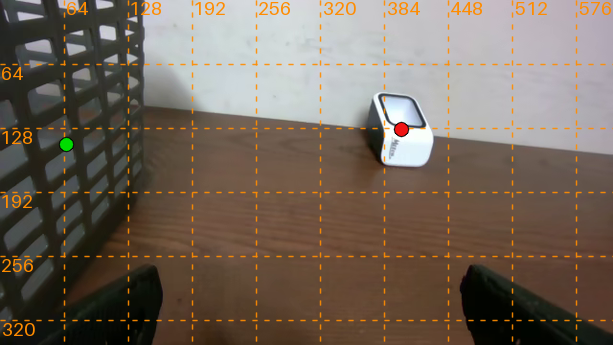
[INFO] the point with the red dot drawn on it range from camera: 482 millimeters
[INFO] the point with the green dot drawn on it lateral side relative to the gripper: left
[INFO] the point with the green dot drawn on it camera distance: 197 millimeters
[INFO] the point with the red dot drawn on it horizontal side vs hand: right
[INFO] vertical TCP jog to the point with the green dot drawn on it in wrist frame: up: 2 millimeters
